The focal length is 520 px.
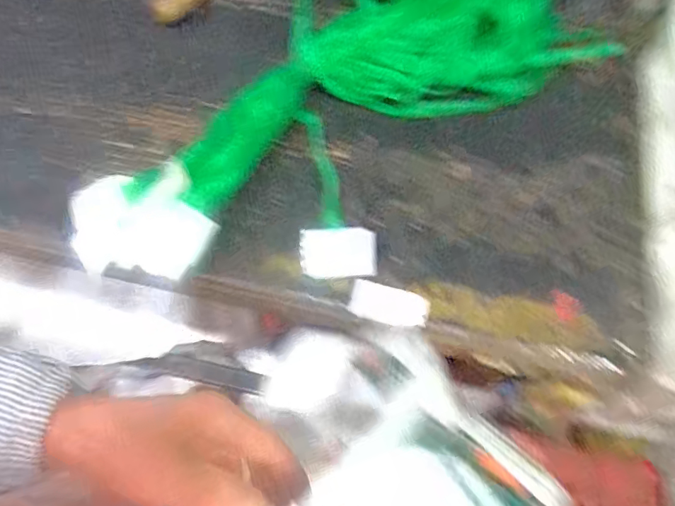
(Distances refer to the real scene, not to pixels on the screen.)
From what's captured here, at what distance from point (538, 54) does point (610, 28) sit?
110 mm

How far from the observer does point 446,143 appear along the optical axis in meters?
0.55

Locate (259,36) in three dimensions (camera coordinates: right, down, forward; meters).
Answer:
(-0.098, -0.271, 0.652)

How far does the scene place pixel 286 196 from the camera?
1.674ft

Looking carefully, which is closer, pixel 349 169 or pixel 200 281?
pixel 200 281

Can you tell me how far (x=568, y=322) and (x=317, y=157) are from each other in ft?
0.93

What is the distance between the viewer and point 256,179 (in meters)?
0.52

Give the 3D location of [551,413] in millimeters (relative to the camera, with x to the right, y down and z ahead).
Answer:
(245, 183, 596)

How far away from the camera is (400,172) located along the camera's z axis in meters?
0.53

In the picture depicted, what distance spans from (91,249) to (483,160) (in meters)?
0.39

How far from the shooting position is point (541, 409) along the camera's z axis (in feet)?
1.96

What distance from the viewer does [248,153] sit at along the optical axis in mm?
517

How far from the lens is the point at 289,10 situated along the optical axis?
0.63 metres

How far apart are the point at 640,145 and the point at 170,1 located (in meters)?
0.54

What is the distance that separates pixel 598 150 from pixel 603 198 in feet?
0.18

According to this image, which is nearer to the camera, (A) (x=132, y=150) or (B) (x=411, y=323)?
(B) (x=411, y=323)

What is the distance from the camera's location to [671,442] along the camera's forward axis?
61.6 centimetres

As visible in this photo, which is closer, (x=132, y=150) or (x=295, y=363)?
(x=295, y=363)

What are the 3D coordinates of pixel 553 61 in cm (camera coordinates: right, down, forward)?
(23.6, -20.9, 56.9)

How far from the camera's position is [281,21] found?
0.65m

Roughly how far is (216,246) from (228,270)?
2.9 centimetres
